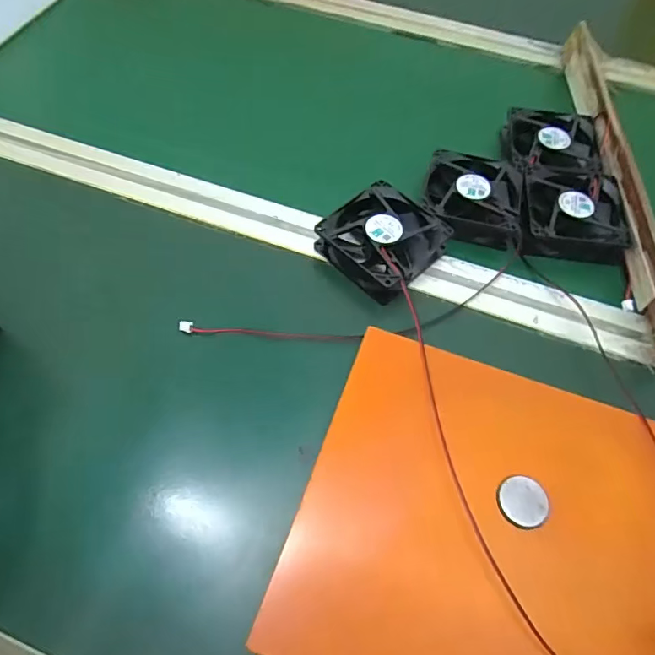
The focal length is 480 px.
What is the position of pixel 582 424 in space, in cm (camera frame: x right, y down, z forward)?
(16.1, 6.1, 30.6)

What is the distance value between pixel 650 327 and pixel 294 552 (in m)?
0.30

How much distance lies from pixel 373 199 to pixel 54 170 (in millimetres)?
283

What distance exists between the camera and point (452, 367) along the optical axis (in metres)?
0.32

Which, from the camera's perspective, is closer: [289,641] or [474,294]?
[289,641]

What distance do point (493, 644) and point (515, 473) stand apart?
3.58 inches

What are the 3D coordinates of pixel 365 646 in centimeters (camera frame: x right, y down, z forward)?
(1.9, 15.9, 24.1)

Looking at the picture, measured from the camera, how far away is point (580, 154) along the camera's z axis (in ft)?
1.45

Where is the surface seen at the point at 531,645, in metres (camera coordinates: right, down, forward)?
(0.102, 0.159, 0.242)

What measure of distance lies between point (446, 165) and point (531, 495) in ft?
0.91

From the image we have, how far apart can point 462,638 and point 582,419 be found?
0.15 meters

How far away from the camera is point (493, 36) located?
0.56m

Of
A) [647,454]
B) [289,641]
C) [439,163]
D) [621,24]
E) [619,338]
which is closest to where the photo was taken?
[289,641]

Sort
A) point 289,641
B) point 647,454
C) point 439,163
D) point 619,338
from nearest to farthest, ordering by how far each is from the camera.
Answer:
point 289,641
point 647,454
point 619,338
point 439,163

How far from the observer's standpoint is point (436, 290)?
0.38 metres

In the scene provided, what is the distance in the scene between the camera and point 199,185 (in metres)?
0.43

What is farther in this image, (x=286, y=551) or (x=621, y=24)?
(x=621, y=24)

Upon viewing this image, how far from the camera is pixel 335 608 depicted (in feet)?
0.82

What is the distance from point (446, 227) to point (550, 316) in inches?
4.08

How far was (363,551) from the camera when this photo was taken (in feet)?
0.85

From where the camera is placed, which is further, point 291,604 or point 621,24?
point 621,24

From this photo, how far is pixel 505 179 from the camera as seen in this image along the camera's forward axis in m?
0.42

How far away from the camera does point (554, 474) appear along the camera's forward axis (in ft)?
0.95
